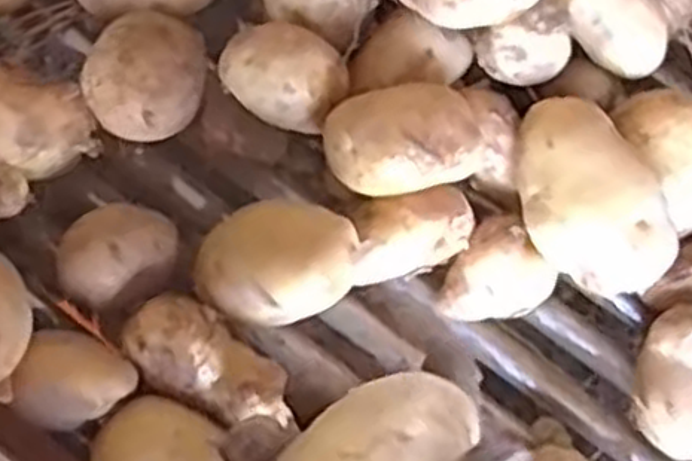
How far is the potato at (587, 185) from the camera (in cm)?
46.5
